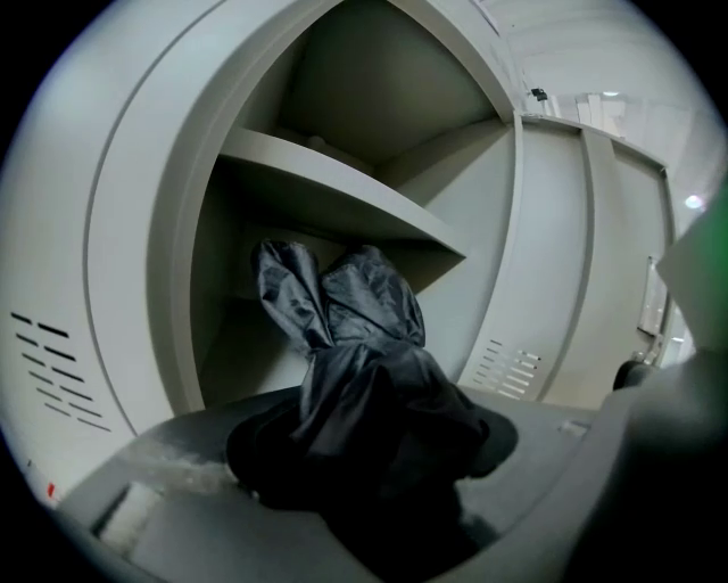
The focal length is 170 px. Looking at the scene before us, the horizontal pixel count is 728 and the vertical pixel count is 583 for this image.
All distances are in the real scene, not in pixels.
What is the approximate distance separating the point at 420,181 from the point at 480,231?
0.587 ft

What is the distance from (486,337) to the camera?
174mm

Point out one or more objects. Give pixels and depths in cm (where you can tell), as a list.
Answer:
- shelf (340,189): 11.3 cm
- black folded umbrella (365,377)

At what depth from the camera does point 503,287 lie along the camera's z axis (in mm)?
165

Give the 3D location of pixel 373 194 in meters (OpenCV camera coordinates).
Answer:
(0.006, -0.079, 0.125)

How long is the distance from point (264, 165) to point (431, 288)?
0.810 feet

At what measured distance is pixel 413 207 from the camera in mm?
146

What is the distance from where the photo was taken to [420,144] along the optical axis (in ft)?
0.975

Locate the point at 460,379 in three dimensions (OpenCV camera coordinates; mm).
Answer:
(118, 109, 188)

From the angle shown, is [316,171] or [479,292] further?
[479,292]

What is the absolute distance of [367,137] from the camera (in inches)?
12.51

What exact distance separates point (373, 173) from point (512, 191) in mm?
410

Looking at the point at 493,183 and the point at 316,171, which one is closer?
the point at 316,171

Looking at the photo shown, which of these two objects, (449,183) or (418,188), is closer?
(449,183)

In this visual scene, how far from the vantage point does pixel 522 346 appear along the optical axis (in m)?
0.148

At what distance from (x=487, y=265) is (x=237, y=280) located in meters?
0.488

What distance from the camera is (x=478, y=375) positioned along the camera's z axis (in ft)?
0.579

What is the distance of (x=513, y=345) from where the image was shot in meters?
0.155
